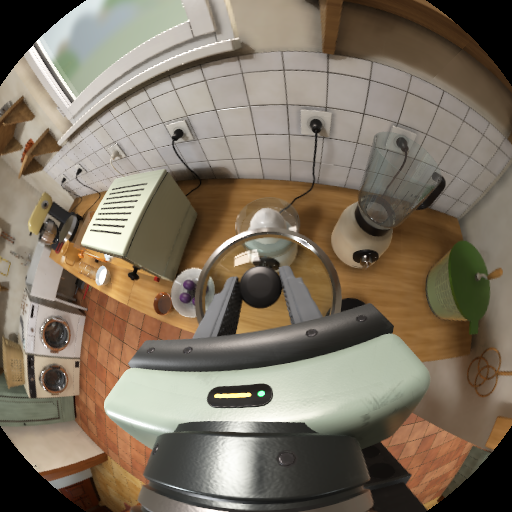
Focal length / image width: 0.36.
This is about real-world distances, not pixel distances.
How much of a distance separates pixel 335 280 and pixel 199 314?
0.17m

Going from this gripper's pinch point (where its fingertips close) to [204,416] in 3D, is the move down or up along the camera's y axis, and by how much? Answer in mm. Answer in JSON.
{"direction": "down", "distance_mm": 16}

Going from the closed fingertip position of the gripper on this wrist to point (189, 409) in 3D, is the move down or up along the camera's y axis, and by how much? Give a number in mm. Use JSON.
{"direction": "down", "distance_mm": 17}

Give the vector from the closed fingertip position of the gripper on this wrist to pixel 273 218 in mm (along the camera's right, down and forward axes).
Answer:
(33, -106, 202)

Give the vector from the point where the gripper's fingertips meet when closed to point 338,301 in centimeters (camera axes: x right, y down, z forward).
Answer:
(8.9, 2.5, 0.8)

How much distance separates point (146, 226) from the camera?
1.377 feet

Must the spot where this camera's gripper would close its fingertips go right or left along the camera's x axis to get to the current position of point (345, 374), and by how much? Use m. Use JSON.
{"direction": "right", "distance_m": 0.020}

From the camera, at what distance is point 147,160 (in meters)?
0.65

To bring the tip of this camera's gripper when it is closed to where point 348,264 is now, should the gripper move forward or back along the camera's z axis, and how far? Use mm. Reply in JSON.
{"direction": "forward", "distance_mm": 305}

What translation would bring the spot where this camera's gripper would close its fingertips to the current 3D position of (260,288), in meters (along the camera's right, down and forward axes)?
(0.000, 0.003, -0.018)

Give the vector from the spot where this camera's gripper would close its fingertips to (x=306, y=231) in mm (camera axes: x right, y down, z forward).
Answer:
(156, -104, 385)

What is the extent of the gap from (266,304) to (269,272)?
0.03 metres

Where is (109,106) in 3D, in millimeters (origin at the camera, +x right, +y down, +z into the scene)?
(-538, -549, 362)

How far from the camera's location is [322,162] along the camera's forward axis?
534mm

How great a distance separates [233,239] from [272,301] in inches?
4.42

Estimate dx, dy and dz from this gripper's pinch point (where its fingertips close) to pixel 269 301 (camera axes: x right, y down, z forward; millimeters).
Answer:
(8, 14, -22)

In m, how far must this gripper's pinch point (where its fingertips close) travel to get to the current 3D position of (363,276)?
0.44

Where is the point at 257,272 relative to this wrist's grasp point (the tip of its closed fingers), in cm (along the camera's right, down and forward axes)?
(-0.3, -1.1, -1.1)

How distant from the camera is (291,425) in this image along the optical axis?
1.13 inches

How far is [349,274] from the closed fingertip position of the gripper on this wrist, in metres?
0.41
